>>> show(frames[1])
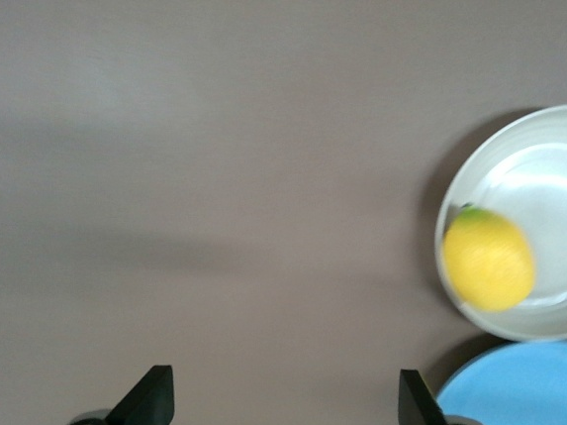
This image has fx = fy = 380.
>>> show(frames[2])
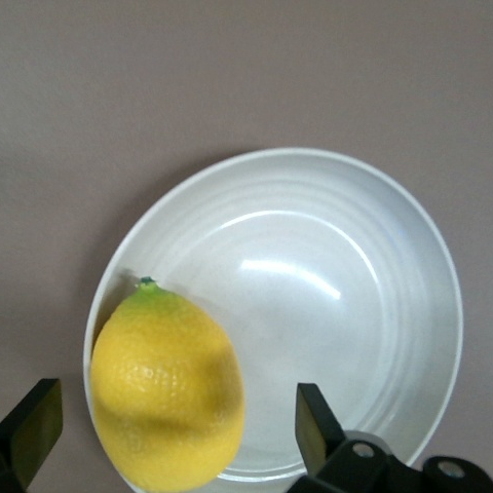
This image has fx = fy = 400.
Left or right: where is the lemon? Left.
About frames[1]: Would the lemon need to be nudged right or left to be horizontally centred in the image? Left.
